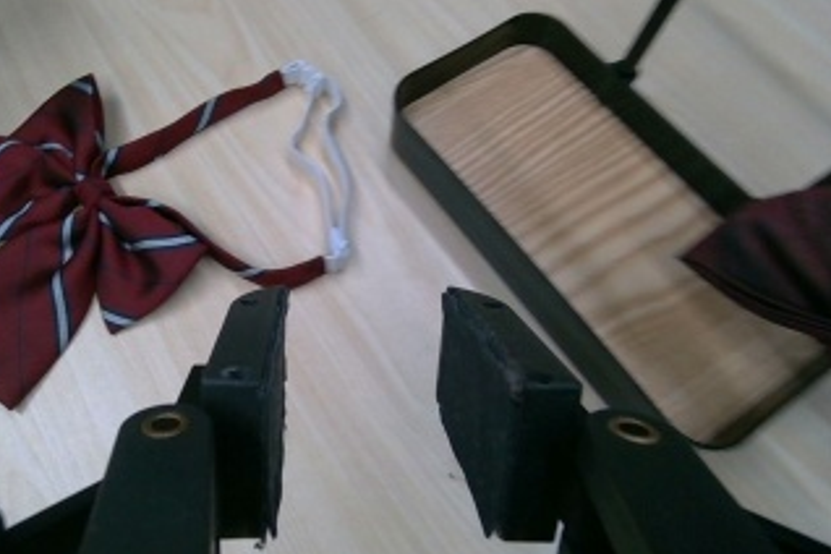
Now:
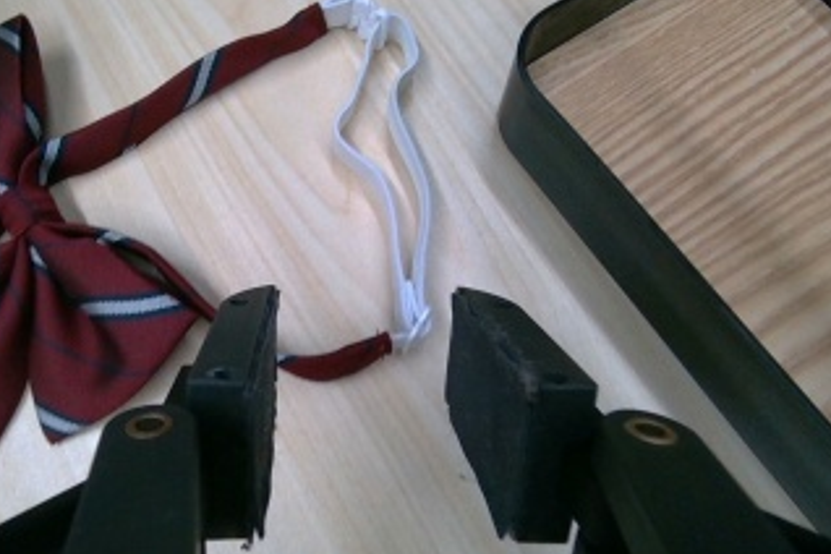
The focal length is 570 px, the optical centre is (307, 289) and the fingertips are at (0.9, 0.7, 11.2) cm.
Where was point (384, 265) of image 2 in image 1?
[321, 223]
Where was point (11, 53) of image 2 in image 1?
[86, 96]
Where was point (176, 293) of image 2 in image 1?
[194, 235]
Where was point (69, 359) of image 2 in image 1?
[124, 278]
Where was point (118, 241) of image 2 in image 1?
[157, 207]
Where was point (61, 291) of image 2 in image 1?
[119, 237]
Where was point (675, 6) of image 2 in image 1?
[490, 74]
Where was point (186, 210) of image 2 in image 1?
[196, 194]
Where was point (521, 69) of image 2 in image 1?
[399, 108]
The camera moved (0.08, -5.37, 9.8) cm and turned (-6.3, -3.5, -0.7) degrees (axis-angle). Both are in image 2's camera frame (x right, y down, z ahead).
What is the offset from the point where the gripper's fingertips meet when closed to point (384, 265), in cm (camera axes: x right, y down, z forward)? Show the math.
Same point in image 1: (321, 223)
Lens distortion: small
Corrected for the turn = (321, 223) rotated by (6.3, 3.5, 0.7) degrees = (358, 158)
Disparity in y = 158 − 265 = -107 px
Pixels from centre = 158 − 289 = -131 px
Depth = (focal length × move down − pixels from centre × move ahead) / disparity = (570 × (-5.37) − (-131) × 9.8) / (-107) = (-3060.9 − (-1283.8)) / (-107) = -1777.1 / (-107) = 16.6 cm
Right of the camera = (x − centre x) × depth / focal length = (384 − 307) × 16.6 / 570 = 2.2 cm
Down from the camera = (y − centre y) × depth / focal length = (265 − 289) × 16.6 / 570 = -0.7 cm
From the fingertips = (right, down, depth) − fingertips = (2.2, -0.7, 16.6) − (0.9, 0.7, 11.2) = (1.3, -1.4, 5.4) cm
Between the fingers? no
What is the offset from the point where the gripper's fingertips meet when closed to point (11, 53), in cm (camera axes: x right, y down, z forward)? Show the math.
Same point in image 1: (86, 96)
Lens distortion: small
Corrected for the turn = (86, 96) rotated by (6.3, 3.5, 0.7) degrees = (119, 26)
Disparity in x = 119 − 11 = 108 px
Pixels from centre = 119 − 307 = -188 px
Depth = (focal length × move right − pixels from centre × move ahead) / disparity = (570 × 0.08 − (-188) × 9.8) / 108 = (45.6 − (-1842.4)) / 108 = 1888 / 108 = 17.5 cm
Right of the camera = (x − centre x) × depth / focal length = (11 − 307) × 17.5 / 570 = -9.1 cm
Down from the camera = (y − centre y) × depth / focal length = (53 − 289) × 17.5 / 570 = -7.2 cm
From the fingertips = (right, down, depth) − fingertips = (-9.1, -7.2, 17.5) − (0.9, 0.7, 11.2) = (-10.0, -7.9, 6.3) cm
Between the fingers? no
